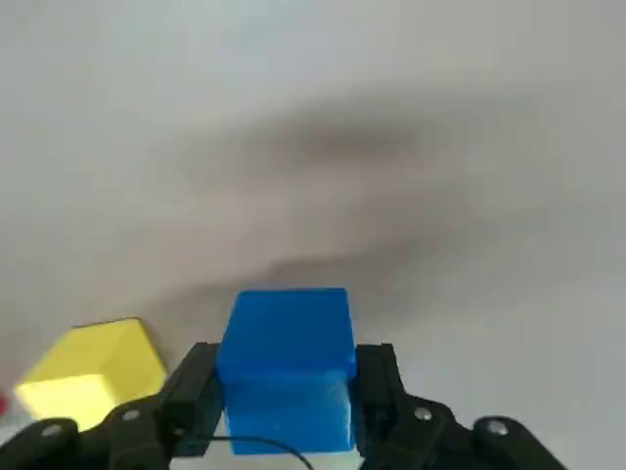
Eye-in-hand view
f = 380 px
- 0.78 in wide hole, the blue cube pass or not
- No.
